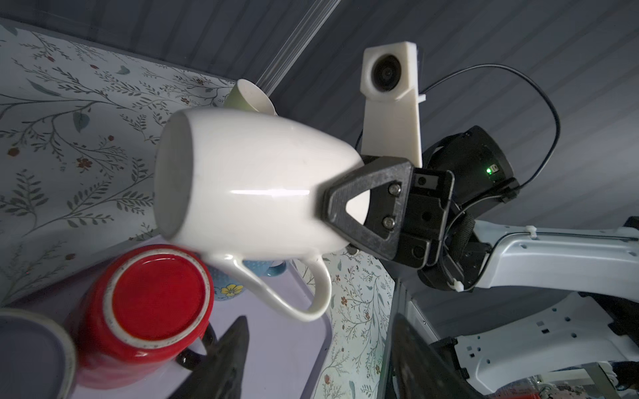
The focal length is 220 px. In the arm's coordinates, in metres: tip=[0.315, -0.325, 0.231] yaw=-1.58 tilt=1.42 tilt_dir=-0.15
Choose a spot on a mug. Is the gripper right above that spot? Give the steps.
Mug: at (249, 180)
Where the gripper would land: below the image
Gap right in the image ≈ -0.053 m
Gap up in the image ≈ 0.033 m
Image right, in the arm's axes = (cos(yaw), sin(yaw)) = (cos(-1.58), sin(-1.58)) = (-0.009, -1.000)
Image up, in the arm's axes = (-sin(yaw), cos(yaw)) = (1.000, -0.009)
Move = gap right · image right + gap up · image up = -0.053 · (-0.009, -1.000) + 0.033 · (1.000, -0.009) = (0.033, 0.053) m
Goal = tip + move = (0.315, -0.325) + (0.033, 0.053) = (0.348, -0.272) m
Length of the move = √(0.033² + 0.053²) = 0.062 m
Lined up (within 0.02 m)? 0.062 ≥ 0.02, so no
